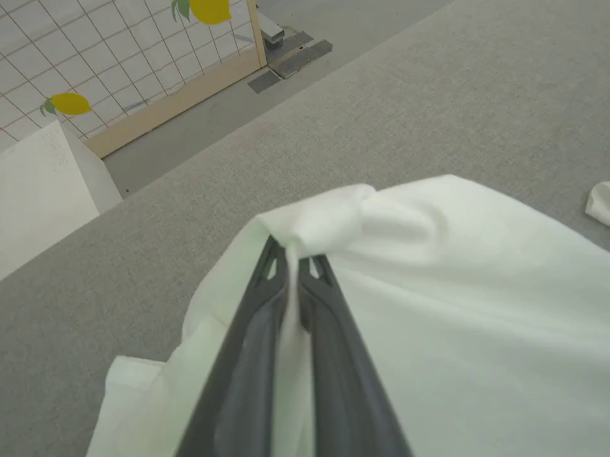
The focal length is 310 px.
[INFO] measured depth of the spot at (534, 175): 220 mm
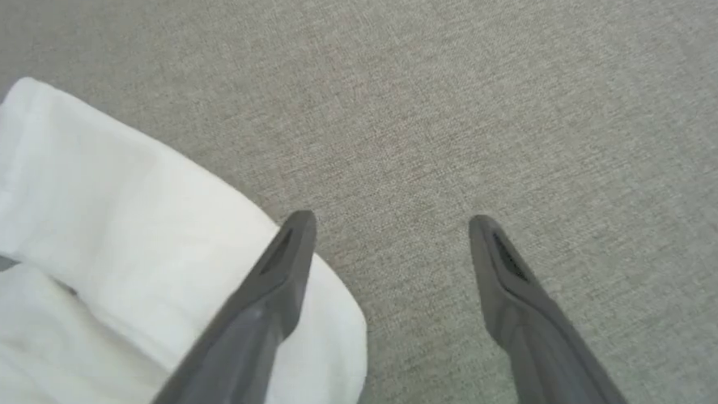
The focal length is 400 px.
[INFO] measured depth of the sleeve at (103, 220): 143 mm
